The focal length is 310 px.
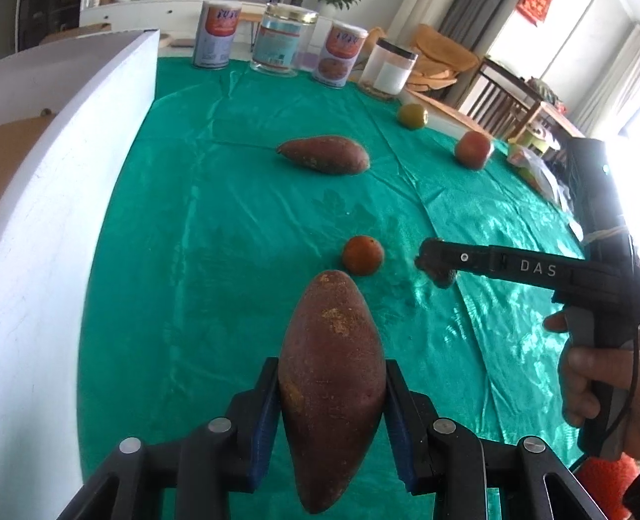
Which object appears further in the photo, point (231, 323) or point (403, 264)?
point (403, 264)

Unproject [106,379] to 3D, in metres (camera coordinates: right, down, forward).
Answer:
(-0.122, 0.064, 0.133)

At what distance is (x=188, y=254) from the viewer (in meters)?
0.201

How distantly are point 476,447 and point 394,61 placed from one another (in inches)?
23.11

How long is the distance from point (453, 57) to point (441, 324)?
96.46 inches

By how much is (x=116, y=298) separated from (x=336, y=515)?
0.611 ft

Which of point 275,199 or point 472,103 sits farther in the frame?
point 472,103

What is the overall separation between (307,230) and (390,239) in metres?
0.079

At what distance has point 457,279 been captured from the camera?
0.276 metres

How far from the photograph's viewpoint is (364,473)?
0.147 metres

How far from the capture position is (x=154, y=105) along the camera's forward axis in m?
0.304

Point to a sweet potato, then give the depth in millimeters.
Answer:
(331, 387), 92 millimeters

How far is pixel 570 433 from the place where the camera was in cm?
20.5

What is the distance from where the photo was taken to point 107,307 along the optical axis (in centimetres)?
15.8

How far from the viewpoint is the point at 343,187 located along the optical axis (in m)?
0.301

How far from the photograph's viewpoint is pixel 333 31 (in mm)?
412

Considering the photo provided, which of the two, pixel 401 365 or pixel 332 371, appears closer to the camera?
pixel 332 371

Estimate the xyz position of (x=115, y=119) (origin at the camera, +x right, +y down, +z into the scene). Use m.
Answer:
(-0.167, -0.120, 0.192)
